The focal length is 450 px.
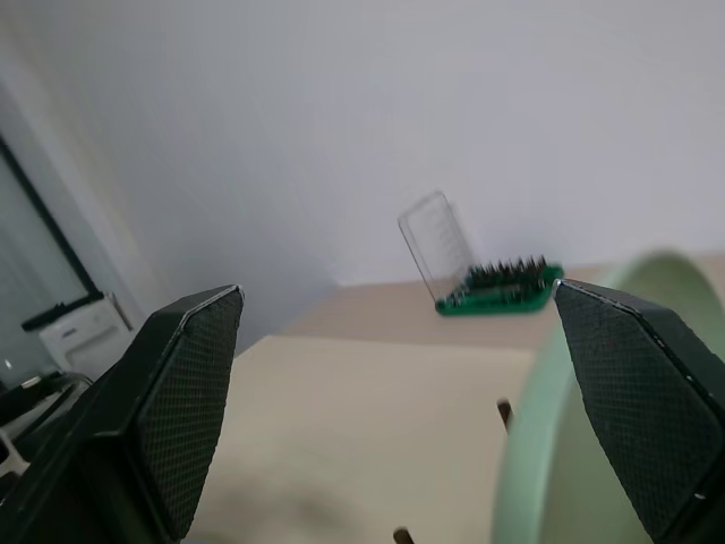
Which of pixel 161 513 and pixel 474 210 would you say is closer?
pixel 161 513

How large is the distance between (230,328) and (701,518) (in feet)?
0.275

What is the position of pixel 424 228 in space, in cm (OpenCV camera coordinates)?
(12.0, -7.6, 76.6)

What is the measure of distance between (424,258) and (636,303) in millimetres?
709

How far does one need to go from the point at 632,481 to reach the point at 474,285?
1.995 feet

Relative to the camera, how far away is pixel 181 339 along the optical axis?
0.231ft

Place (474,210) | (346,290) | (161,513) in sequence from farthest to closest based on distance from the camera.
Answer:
(346,290), (474,210), (161,513)

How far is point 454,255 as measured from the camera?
729mm

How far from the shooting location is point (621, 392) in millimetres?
77

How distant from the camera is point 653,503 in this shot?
2.73 inches

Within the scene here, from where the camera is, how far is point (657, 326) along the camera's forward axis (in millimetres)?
70

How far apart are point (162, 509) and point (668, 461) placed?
0.246ft

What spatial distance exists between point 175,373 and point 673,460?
75 mm

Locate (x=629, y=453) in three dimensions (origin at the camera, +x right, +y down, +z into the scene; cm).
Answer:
(4.7, 3.1, 7.6)

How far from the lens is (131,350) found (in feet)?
0.221

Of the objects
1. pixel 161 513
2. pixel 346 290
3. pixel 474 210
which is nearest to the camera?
pixel 161 513

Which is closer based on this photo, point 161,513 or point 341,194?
point 161,513

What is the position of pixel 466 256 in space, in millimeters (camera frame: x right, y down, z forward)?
(184, -26, 732)

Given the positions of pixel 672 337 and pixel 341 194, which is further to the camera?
pixel 341 194

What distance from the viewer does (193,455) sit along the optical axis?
0.071 m

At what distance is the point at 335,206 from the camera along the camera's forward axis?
859 millimetres

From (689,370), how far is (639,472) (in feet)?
0.072

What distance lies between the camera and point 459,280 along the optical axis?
72.4 centimetres
